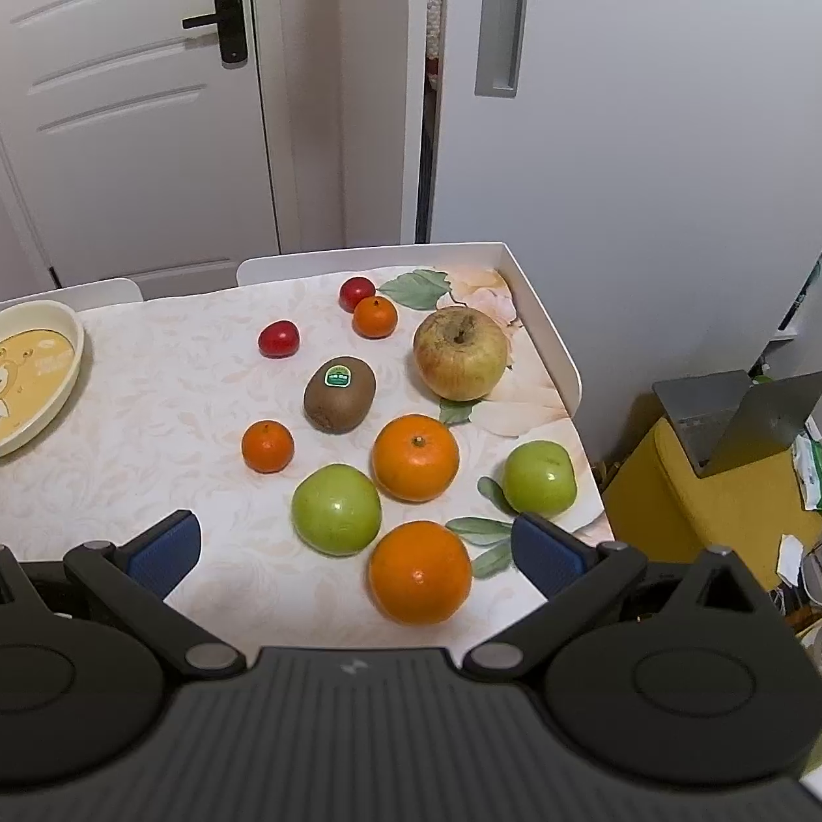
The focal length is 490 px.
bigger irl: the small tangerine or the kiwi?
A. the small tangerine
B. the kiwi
B
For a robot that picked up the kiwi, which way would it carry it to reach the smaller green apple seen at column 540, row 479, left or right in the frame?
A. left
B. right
B
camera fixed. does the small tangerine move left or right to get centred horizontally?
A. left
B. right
B
